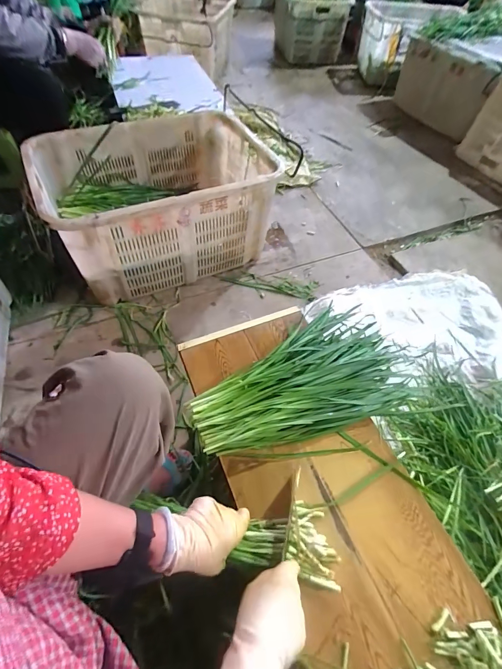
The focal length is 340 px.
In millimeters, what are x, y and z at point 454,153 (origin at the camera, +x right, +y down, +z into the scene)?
(1208, -1071, 1990)

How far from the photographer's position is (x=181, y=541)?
1.372 ft

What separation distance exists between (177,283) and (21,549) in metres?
0.91

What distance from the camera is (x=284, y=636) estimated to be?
39.5 cm

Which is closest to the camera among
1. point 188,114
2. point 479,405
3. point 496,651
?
point 496,651

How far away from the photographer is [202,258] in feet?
3.65

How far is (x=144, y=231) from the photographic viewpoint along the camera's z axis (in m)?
0.90

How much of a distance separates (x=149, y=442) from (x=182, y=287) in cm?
80.7

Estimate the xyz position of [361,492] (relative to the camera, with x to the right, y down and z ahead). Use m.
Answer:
(0.195, 0.277, 0.589)

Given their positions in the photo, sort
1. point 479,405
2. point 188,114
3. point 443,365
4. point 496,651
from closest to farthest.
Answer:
point 496,651, point 479,405, point 443,365, point 188,114

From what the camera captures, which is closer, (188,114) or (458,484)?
(458,484)

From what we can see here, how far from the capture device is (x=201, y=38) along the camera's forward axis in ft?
6.59

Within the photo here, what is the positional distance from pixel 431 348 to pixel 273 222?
0.83 m

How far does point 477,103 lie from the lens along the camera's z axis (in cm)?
192.8

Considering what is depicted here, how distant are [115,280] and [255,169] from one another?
1.938ft

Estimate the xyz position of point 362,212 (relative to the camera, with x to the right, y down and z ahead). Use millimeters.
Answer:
(532, -582, 1602)

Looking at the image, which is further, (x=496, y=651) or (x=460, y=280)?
(x=460, y=280)

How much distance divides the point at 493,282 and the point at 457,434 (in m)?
0.74

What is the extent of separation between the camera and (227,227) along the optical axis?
3.510 ft

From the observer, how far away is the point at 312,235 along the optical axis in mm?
1423

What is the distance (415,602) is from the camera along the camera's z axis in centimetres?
50.6

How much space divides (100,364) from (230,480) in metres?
0.31

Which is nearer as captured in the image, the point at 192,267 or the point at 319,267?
the point at 192,267
